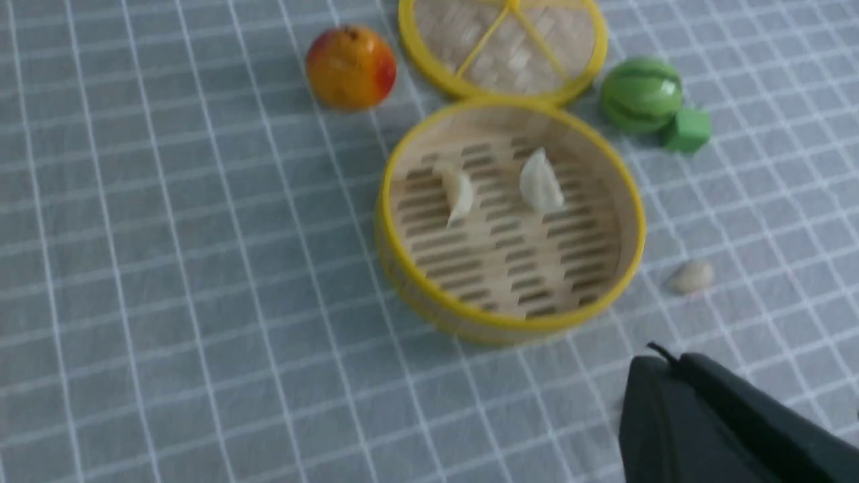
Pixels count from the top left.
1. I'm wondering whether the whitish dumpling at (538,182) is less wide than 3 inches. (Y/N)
Y
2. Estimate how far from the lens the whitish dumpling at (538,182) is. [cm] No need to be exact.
Somewhere near 51 centimetres.
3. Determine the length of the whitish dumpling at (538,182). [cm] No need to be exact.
It comes to about 5 centimetres.
